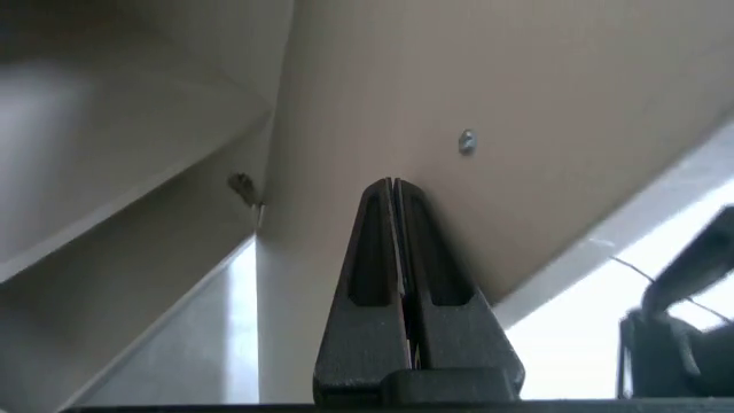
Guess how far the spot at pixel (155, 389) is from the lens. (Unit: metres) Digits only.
0.538
